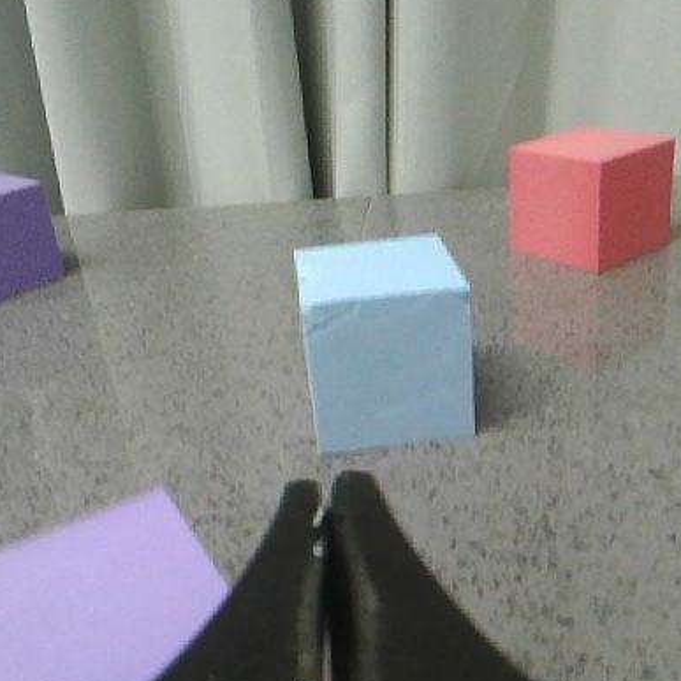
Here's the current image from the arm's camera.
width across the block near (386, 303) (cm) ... 6
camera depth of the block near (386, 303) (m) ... 0.30
